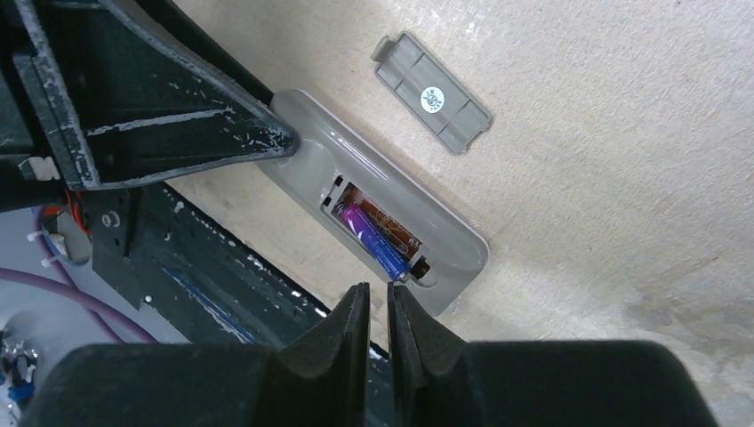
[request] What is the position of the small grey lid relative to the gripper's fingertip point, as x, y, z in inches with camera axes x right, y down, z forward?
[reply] (0.6, -3.6, 1.0)
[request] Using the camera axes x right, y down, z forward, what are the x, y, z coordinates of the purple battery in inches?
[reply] (-0.6, 0.0, 7.3)
